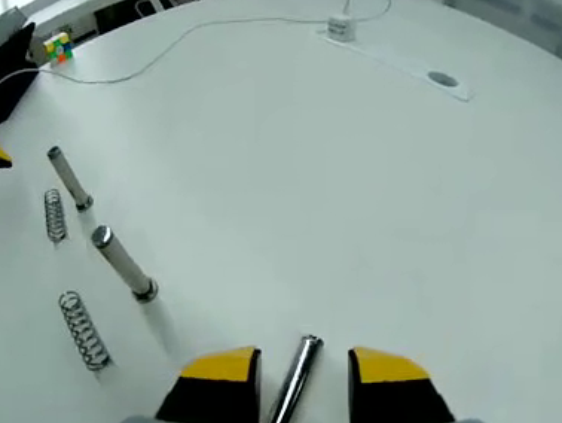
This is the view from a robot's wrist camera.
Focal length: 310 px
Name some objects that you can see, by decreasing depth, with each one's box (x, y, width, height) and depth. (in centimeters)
- white power adapter: [327, 12, 28, 31], 39.9 cm
- metal spring: [45, 188, 22, 55], 18.7 cm
- metal pin: [48, 146, 46, 66], 16.5 cm
- metal pin: [91, 225, 67, 77], 15.5 cm
- metal spring: [58, 290, 54, 81], 14.0 cm

